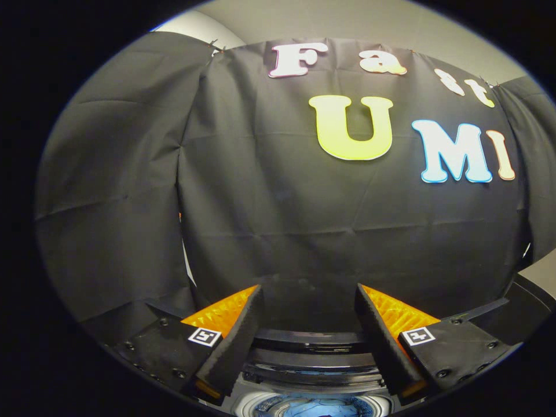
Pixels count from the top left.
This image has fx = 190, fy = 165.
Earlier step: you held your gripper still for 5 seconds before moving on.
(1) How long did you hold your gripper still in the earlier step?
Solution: You held the gripper still for 5 seconds.
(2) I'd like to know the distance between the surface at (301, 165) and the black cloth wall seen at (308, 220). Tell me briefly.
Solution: Roughly 8.5 inches in a straight line.
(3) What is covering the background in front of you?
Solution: The background is covered with black cloth.
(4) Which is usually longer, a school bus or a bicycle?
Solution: A school bus
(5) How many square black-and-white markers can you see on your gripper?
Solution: There are two square markers on the gripper.
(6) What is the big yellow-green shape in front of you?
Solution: It is a letter U.
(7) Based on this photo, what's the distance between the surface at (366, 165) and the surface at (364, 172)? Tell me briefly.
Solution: 1.3 inches or so.
